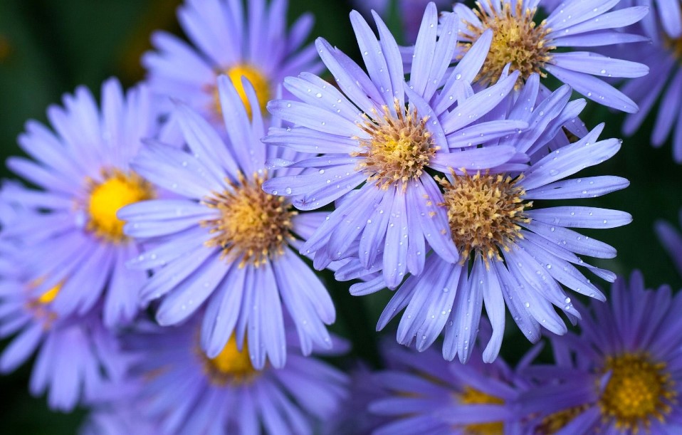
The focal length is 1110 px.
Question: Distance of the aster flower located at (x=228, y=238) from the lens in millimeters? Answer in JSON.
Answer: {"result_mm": 138}

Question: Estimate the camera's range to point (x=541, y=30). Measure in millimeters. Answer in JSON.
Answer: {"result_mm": 128}

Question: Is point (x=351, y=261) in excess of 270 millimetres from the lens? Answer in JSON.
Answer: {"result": false}

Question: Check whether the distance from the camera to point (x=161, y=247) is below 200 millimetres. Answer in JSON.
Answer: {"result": true}

